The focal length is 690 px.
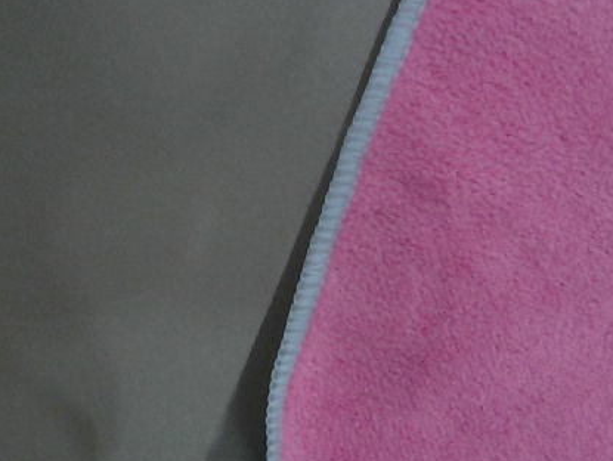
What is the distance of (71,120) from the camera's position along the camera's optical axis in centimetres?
15.1

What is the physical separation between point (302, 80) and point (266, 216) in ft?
0.113

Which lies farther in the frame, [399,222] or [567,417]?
[567,417]

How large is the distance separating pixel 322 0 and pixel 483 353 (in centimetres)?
10.3

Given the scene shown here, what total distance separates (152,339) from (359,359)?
0.053 meters

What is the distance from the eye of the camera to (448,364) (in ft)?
0.610

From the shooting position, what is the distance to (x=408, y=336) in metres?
0.182

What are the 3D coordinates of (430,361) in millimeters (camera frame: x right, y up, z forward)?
(33, -35, 184)

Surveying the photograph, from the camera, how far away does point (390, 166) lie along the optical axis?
0.575ft

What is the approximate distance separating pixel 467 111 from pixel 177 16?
78 millimetres

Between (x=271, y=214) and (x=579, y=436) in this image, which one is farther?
(x=579, y=436)

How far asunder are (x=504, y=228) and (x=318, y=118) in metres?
0.061

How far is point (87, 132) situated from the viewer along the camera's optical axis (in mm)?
152

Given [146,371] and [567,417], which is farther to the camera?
[567,417]

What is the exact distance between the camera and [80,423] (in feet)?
0.527

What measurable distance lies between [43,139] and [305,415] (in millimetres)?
91

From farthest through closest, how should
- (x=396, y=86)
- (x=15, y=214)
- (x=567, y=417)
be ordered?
(x=567, y=417) → (x=396, y=86) → (x=15, y=214)

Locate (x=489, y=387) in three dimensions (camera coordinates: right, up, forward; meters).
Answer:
(0.050, -0.043, 0.190)

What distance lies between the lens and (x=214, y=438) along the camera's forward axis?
171mm

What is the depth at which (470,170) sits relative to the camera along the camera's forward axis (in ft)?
0.596

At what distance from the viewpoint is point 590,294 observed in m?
0.198

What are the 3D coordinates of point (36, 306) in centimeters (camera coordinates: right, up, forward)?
(-6.0, -1.7, 15.4)

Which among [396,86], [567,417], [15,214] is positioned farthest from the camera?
[567,417]
